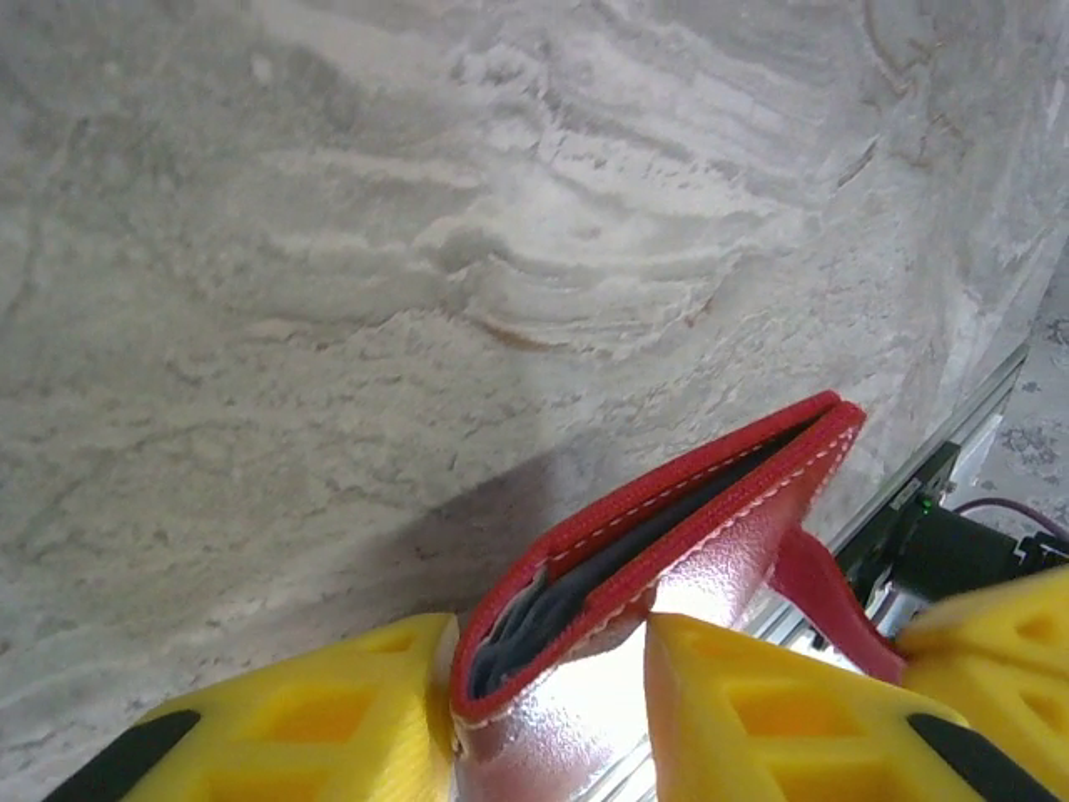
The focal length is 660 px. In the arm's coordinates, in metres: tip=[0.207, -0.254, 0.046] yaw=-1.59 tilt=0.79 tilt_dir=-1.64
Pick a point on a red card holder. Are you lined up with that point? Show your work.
Red card holder: at (547, 702)
Spot straight below the gripper: (551, 648)
Gap right in the picture ~ -0.006 m
Gap up in the picture ~ -0.003 m
Picture right, in the arm's axes = (cos(yaw), sin(yaw)) = (cos(-1.59), sin(-1.59)) = (-0.019, -1.000)
Picture up, in the arm's axes = (-sin(yaw), cos(yaw)) = (1.000, -0.019)
Move = gap right * picture right + gap up * picture up = -0.006 * (-0.019, -1.000) + (-0.003) * (1.000, -0.019) = (-0.003, 0.006) m
Goal = tip + move = (0.207, -0.254) + (-0.003, 0.006) = (0.204, -0.248) m
Distance to move = sqrt((-0.003)**2 + 0.006**2) = 0.007 m
Lined up (within 0.02 m)? 0.007 < 0.02, so yes
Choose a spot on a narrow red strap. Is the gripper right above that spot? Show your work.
Narrow red strap: at (807, 575)
Spot straight below the gripper: (551, 648)
Gap right in the picture ~ 0.058 m
Gap up in the picture ~ -0.017 m, ignoring height (the point only appears above the landing spot because of the viewpoint)
Picture right, in the arm's axes = (cos(yaw), sin(yaw)) = (cos(-1.59), sin(-1.59)) = (-0.019, -1.000)
Picture up, in the arm's axes = (-sin(yaw), cos(yaw)) = (1.000, -0.019)
Move = gap right * picture right + gap up * picture up = 0.058 * (-0.019, -1.000) + (-0.017) * (1.000, -0.019) = (-0.018, -0.058) m
Goal = tip + move = (0.207, -0.254) + (-0.018, -0.058) = (0.189, -0.312) m
Distance to move = sqrt((-0.018)**2 + (-0.058)**2) = 0.061 m
Lined up (within 0.02 m)? 0.061 >= 0.02, so no
